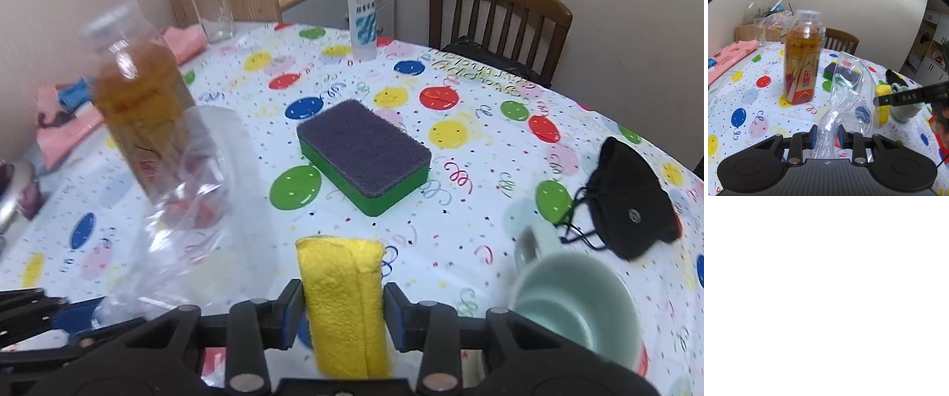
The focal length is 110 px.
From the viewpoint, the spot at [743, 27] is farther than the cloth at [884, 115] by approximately 19 cm.
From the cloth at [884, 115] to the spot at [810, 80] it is 17 cm.
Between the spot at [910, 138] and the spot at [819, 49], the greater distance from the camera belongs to the spot at [910, 138].
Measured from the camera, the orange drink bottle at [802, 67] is 18 cm away.
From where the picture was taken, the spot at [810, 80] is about 21 cm away.
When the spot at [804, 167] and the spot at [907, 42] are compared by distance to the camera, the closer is the spot at [804, 167].
